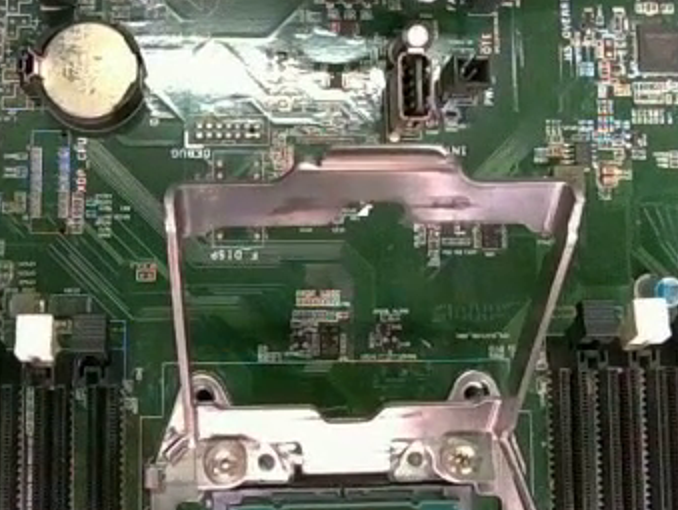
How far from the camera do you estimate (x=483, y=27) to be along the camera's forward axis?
0.572 feet

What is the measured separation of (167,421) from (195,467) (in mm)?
11

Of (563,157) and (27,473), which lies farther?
(563,157)

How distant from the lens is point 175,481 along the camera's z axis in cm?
15.5

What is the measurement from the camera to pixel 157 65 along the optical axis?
0.17 meters

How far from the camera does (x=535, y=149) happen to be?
0.566 feet

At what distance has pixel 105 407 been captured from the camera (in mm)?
154

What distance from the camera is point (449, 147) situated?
0.564 ft

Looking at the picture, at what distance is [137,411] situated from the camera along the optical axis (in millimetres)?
157

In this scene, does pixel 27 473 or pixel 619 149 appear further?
pixel 619 149

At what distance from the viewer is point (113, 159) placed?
16.2 centimetres

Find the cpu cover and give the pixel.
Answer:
[237, 195]

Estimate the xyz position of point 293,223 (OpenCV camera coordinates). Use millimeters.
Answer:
(-10, -7, 164)

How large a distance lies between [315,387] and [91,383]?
0.04m

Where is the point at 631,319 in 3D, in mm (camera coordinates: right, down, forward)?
(55, 12, 154)

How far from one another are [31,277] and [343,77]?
7.7cm

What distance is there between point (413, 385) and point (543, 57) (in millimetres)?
76
